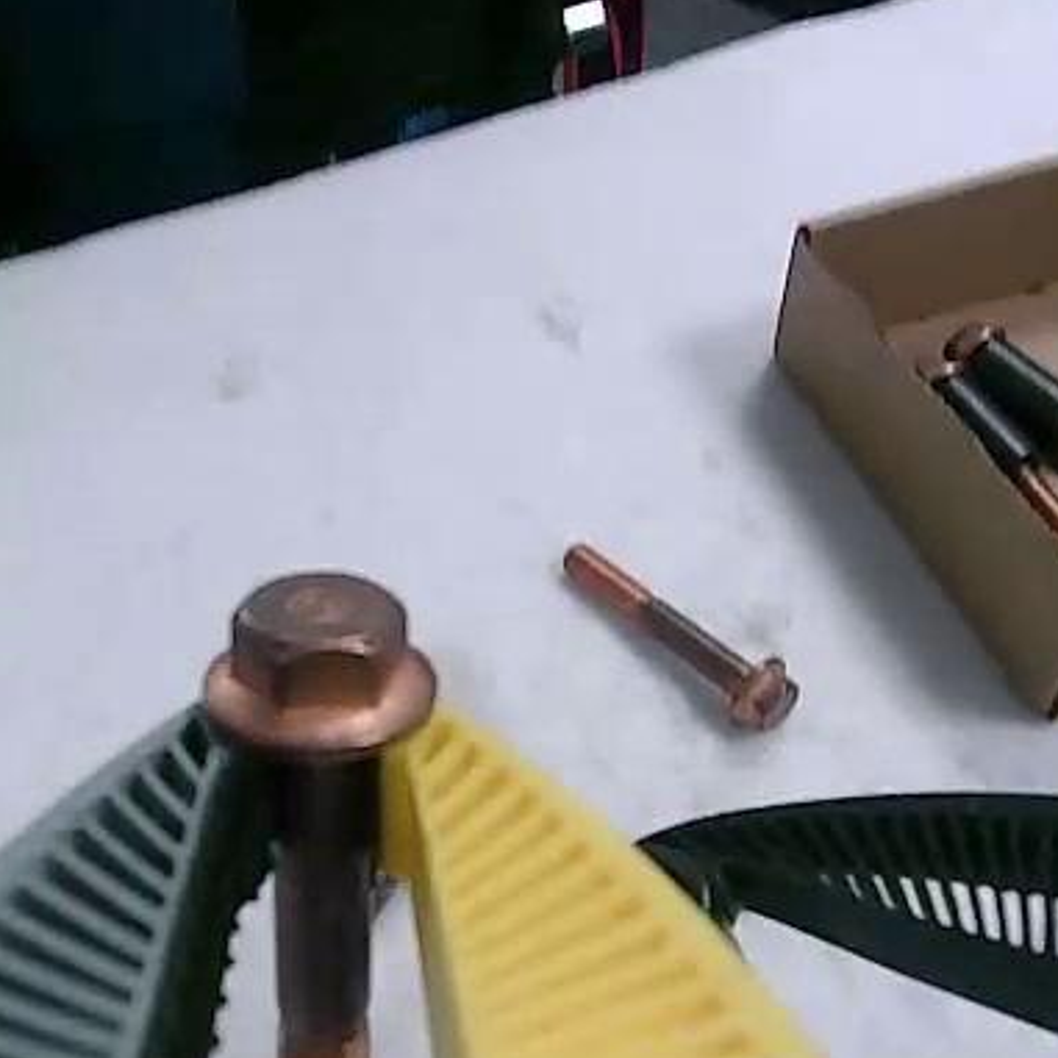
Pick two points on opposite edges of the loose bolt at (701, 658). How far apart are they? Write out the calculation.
Actual size ≈ 7.2 cm
Endpoints: (566, 577), (790, 712)
Apparent size = sqrt((790 - 566)^2 + (712 - 577)^2) = 262 px
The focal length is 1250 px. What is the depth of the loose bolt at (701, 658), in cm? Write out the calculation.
Distance from the camera = focal length * actual size / apparent size = 1250 * 7.2 / 262 = 34.4 cm
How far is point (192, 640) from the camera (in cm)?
35.4
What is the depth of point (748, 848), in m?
0.175
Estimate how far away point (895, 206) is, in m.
0.374
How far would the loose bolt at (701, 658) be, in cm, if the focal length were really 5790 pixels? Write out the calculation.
Distance from the camera = focal length * actual size / apparent size = 5790 * 7.2 / 262 = 159.1 cm
